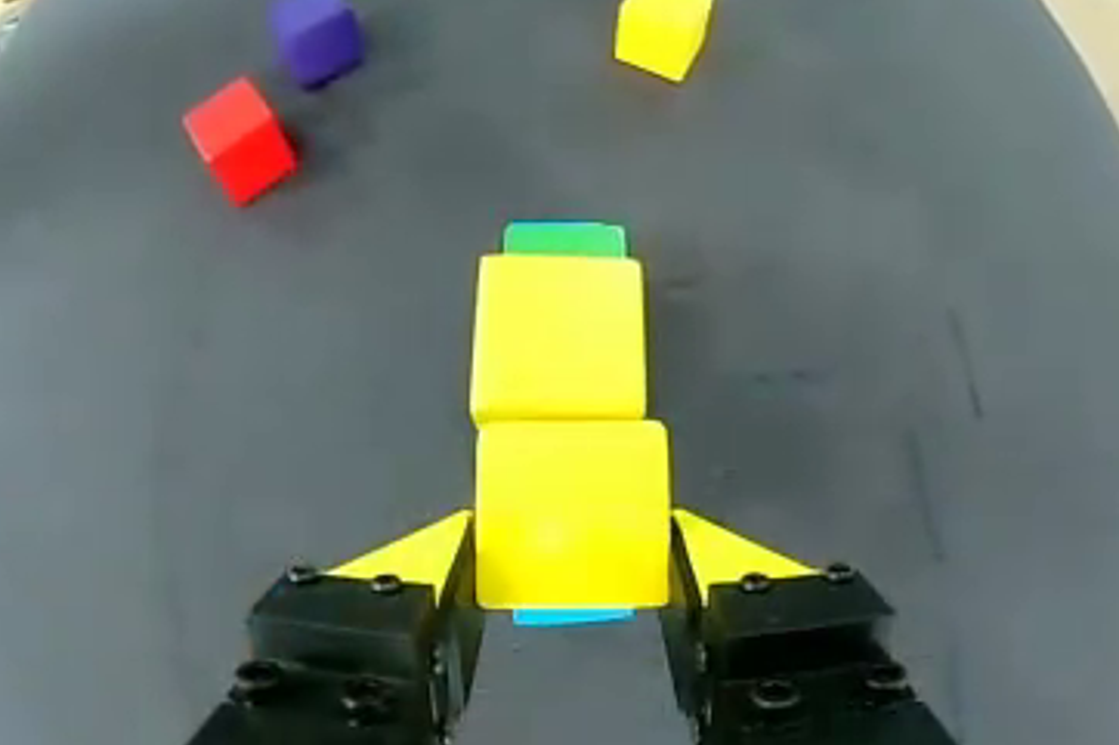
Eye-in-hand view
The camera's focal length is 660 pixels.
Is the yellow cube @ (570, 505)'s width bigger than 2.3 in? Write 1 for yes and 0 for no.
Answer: 0
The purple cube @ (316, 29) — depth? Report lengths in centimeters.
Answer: 23.1 cm
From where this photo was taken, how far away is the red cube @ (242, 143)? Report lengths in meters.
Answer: 0.204 m
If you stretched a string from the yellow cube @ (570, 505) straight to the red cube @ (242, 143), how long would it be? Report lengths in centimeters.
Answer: 18.3 cm
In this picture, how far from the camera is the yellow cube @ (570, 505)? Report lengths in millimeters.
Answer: 96 mm
